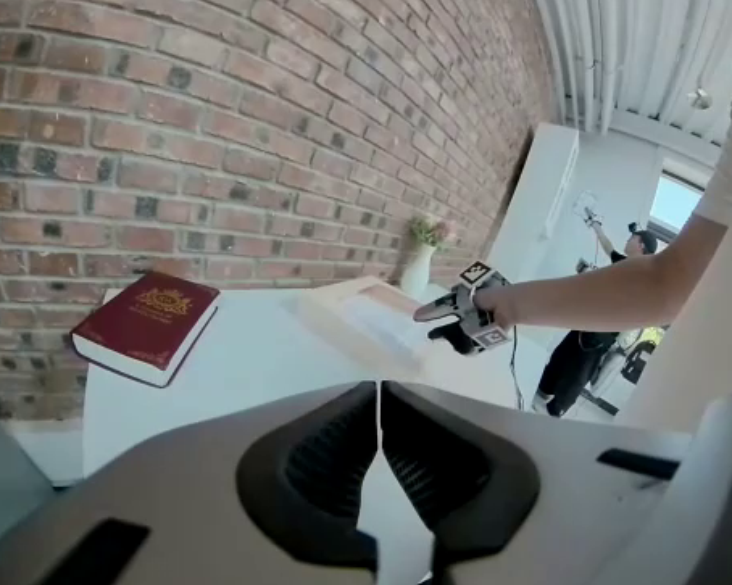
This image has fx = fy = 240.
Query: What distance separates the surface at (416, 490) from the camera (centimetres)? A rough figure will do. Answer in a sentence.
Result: From where the picture was taken, the surface at (416, 490) is about 9 centimetres away.
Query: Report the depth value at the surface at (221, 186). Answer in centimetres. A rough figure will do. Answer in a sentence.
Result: From the viewpoint of this photo, the surface at (221, 186) is 44 centimetres away.
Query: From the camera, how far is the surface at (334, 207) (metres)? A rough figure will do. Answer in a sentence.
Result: The surface at (334, 207) is at a depth of 0.65 metres.
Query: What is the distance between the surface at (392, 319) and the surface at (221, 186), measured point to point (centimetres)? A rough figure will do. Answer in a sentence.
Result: Measured point to point, the surface at (392, 319) and the surface at (221, 186) are 56 centimetres apart.
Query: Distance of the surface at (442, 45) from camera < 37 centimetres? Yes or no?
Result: No.
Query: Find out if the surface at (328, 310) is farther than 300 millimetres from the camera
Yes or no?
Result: Yes.
